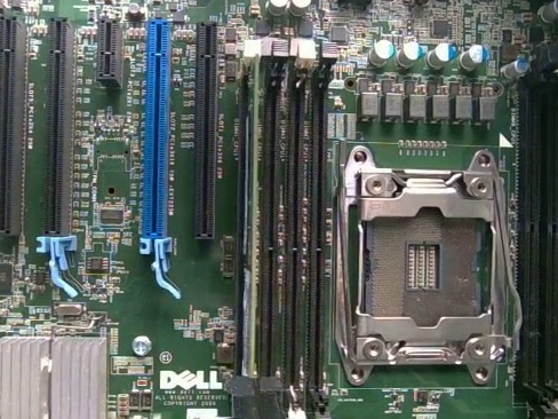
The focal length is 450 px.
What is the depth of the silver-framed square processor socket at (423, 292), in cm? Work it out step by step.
Real size: about 8.5 cm
Edge pixels: (423, 170), (423, 364)
Apparent size = 364 - 170 = 194 px
Depth = focal length * real size / apparent size = 450 * 8.5 / 194 = 19.7 cm
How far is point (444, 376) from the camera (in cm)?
19.9
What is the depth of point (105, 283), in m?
0.193
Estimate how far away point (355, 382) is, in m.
0.196
